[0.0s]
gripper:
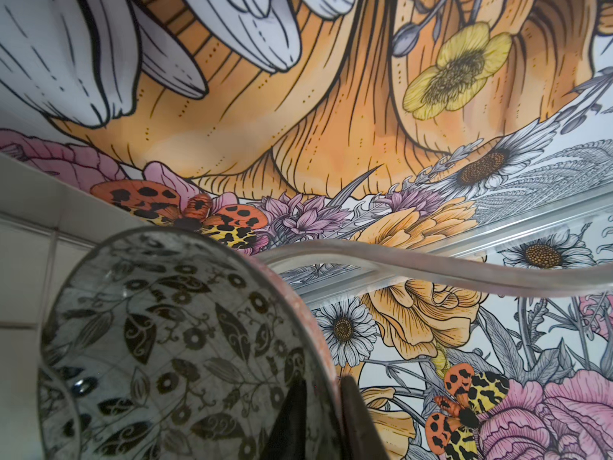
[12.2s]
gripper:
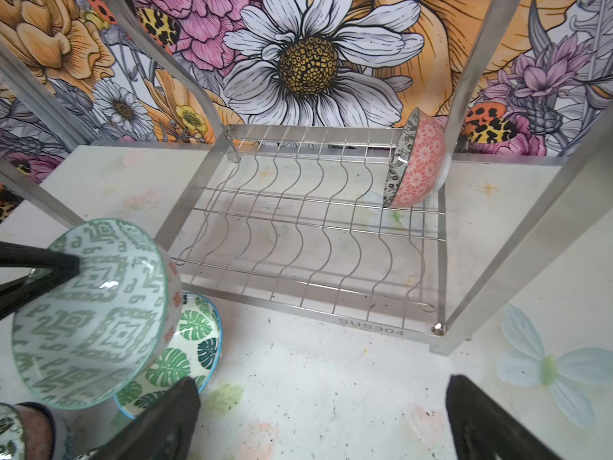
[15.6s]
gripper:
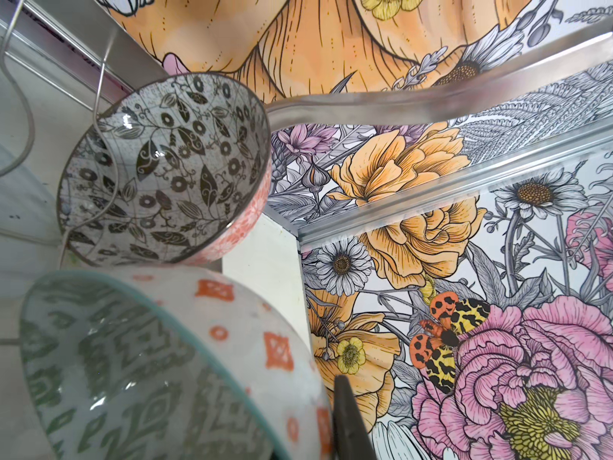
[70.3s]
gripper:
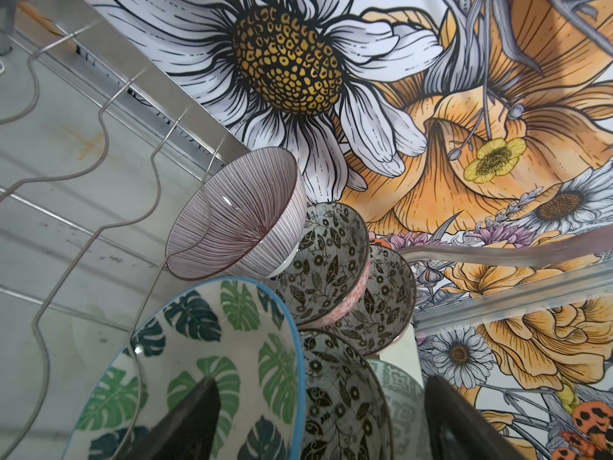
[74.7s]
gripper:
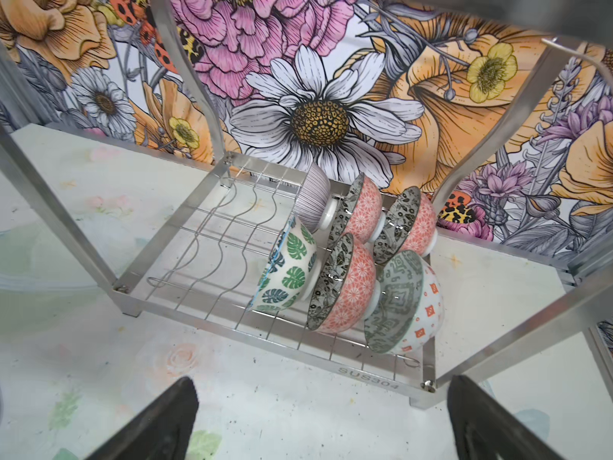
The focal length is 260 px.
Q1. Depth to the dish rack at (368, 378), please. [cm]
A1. 26.4 centimeters

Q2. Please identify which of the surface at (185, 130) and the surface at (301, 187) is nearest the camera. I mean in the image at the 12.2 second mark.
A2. The surface at (301, 187)

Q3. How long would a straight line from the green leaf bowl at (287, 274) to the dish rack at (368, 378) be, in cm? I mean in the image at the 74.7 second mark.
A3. 13.5 centimeters

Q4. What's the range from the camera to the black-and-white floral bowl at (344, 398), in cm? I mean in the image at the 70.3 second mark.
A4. 18.1 centimeters

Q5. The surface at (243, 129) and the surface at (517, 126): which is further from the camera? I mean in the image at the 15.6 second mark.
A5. The surface at (517, 126)

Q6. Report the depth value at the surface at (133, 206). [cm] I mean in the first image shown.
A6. 21.1 centimeters

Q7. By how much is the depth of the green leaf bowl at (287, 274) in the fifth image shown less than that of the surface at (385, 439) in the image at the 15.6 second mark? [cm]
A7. 14.6 centimeters

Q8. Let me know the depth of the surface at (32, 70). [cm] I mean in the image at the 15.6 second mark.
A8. 17.6 centimeters

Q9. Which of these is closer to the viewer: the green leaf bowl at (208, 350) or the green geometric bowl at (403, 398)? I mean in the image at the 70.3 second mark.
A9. The green leaf bowl

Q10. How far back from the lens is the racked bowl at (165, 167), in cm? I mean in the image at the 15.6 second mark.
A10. 18.9 centimeters

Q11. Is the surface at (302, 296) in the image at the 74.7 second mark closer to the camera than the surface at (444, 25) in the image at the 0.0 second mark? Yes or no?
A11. No

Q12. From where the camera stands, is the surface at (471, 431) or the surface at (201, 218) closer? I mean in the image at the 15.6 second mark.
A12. The surface at (201, 218)

